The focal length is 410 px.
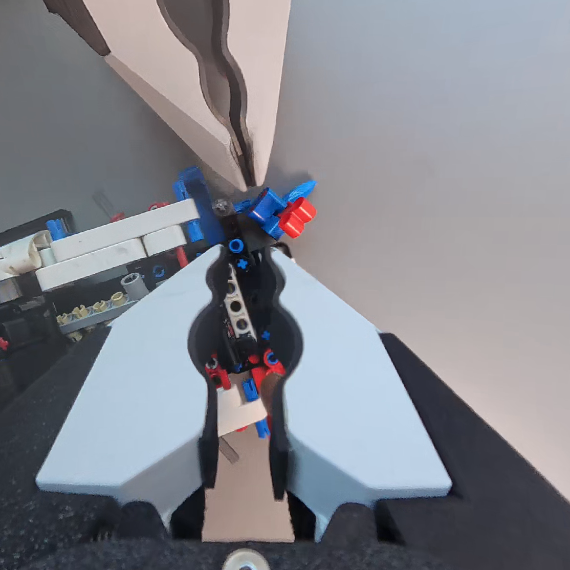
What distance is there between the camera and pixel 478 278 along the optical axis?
0.19 metres

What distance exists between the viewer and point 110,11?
0.356 feet

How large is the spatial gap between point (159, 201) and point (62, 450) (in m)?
0.14

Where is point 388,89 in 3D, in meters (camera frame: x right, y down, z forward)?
(0.044, -0.085, 0.186)

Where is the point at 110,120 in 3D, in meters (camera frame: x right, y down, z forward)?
(-0.080, -0.075, 0.181)

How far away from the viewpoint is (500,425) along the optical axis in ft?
0.65

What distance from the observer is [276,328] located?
0.11 metres

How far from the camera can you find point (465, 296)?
0.634 feet

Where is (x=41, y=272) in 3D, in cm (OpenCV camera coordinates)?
(-8.7, -0.5, 14.0)

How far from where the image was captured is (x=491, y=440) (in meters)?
0.07

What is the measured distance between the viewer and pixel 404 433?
7.3 cm

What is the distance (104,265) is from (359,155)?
0.12m

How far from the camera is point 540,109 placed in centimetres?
18.9

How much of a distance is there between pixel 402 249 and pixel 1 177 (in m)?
0.19

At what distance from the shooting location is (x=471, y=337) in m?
0.20
